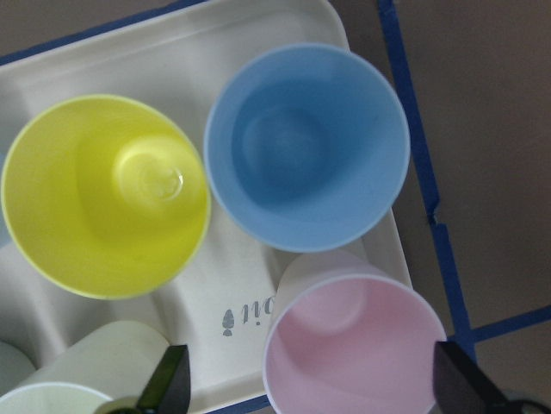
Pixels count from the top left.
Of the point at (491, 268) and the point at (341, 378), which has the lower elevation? the point at (491, 268)
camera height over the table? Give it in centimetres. 23.3 cm
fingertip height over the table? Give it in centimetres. 8.5 cm
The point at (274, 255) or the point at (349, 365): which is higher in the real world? the point at (349, 365)
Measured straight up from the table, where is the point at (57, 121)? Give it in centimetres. 7.5 cm
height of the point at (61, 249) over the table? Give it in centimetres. 7.2 cm
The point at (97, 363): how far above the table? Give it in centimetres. 6.2 cm
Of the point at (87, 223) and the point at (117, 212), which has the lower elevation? the point at (117, 212)
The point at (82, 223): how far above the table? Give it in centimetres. 4.9 cm
